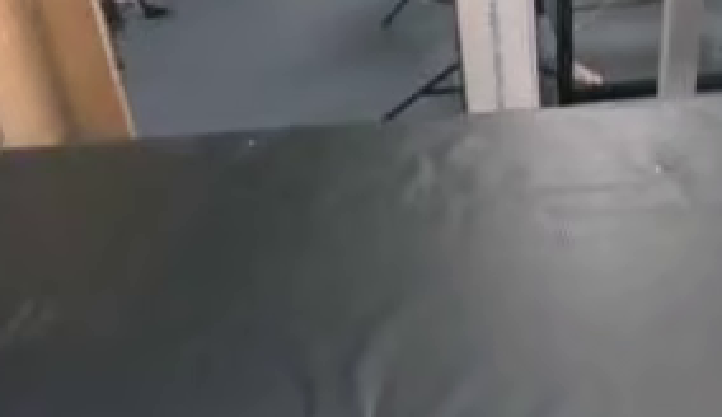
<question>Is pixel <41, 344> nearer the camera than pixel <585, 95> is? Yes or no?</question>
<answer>Yes.</answer>
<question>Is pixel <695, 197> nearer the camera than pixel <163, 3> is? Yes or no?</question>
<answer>Yes.</answer>
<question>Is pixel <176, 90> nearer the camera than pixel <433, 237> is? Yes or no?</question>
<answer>No.</answer>
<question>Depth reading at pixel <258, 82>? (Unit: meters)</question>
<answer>3.11 metres.</answer>
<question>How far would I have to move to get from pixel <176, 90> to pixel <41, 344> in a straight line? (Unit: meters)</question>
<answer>2.84 metres.</answer>
